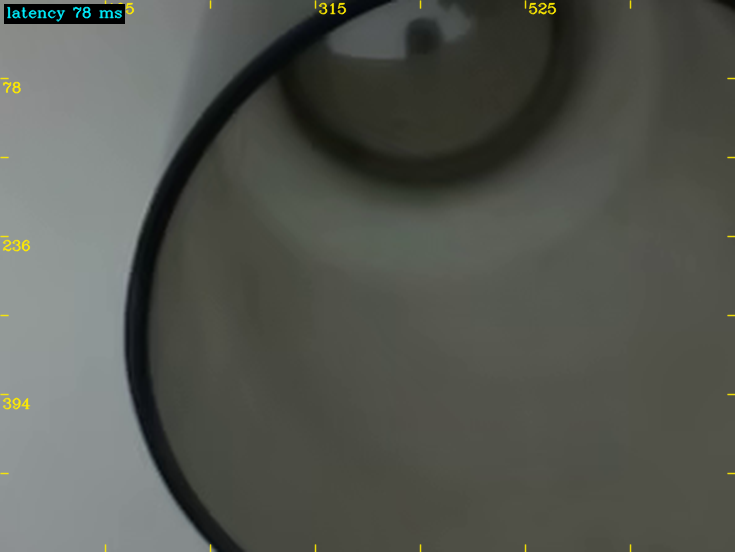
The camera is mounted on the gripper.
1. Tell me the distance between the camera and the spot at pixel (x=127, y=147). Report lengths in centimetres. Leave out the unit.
23.2
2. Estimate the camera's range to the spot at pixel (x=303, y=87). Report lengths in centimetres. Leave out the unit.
22.9
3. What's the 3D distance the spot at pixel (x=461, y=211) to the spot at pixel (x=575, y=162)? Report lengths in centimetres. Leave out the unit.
2.0
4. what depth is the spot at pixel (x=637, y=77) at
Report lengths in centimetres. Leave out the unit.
22.7
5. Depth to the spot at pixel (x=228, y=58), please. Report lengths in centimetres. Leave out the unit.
22.7
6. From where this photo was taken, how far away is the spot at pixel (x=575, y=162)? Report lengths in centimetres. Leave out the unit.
23.7
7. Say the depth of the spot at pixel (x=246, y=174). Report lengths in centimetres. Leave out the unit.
22.9
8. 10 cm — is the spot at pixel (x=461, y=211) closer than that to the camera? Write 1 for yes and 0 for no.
0
